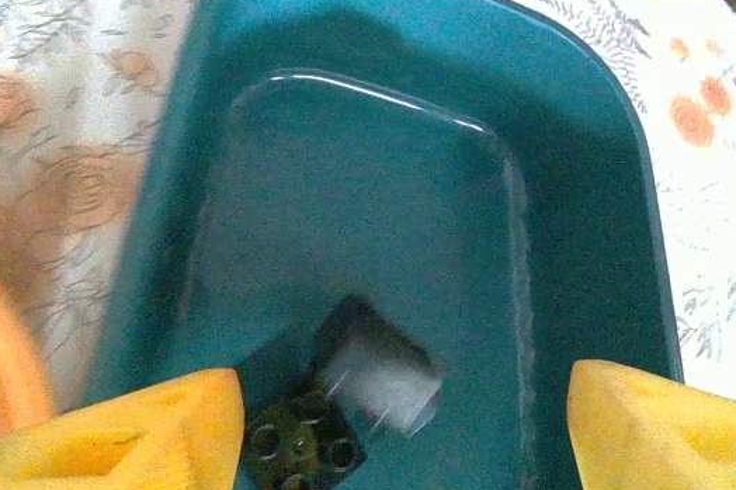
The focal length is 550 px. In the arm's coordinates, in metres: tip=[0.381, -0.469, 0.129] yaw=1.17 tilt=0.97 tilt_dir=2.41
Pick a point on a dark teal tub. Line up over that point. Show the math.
Dark teal tub: pixel (388, 135)
Where the gripper would land: (290, 418)
Offset right in the picture ≈ 0.038 m
Offset up in the picture ≈ 0.113 m
Picture right, in the arm's axes = (cos(yaw), sin(yaw)) = (cos(1.17), sin(1.17)) = (0.390, 0.921)
Picture up, in the arm's axes = (-sin(yaw), cos(yaw)) = (-0.921, 0.390)
Move = offset right · picture right + offset up · picture up = 0.038 · (0.390, 0.921) + 0.113 · (-0.921, 0.390) = (-0.089, 0.079) m
Target = tip + move = (0.381, -0.469) + (-0.089, 0.079) = (0.292, -0.390) m
Length of the move = √((-0.089)² + 0.079²) = 0.119 m
Already lined up (within 0.02 m)? 0.119 ≥ 0.02, so no
